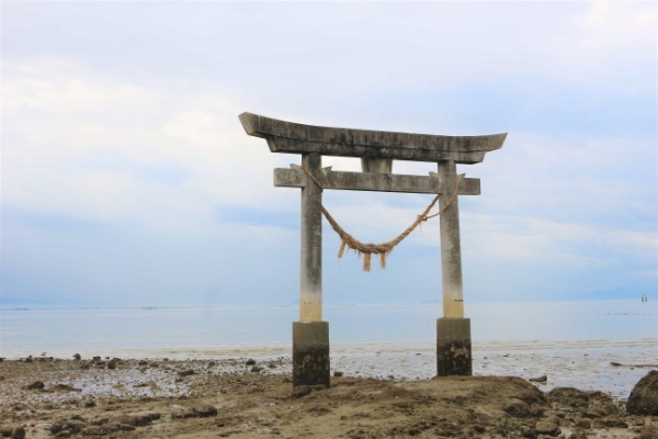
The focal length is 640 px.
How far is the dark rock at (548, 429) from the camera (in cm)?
875.0
